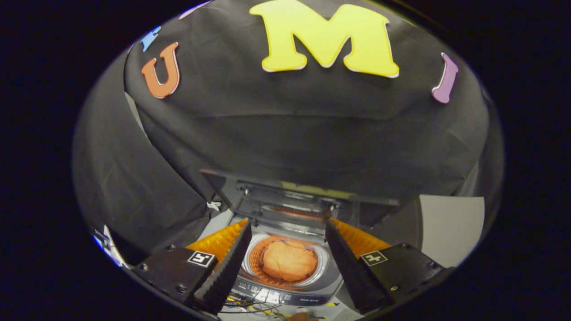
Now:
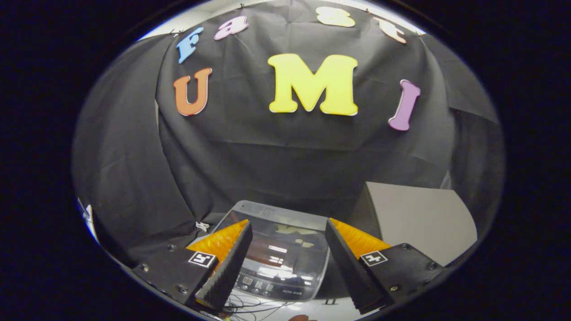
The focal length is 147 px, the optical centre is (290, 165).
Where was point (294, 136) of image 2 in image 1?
[305, 100]
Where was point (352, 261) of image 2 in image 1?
on the gripper
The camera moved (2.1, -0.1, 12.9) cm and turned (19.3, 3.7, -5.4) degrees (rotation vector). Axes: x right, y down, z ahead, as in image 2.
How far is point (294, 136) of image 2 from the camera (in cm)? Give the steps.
Same point in image 1: (305, 100)
Lens distortion: too large to triangulate
Depth ≈ 31.4 cm
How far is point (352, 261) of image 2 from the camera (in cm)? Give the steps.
Same point in image 1: it moves with the camera, so can't triangulate
Depth ≈ 6.7 cm
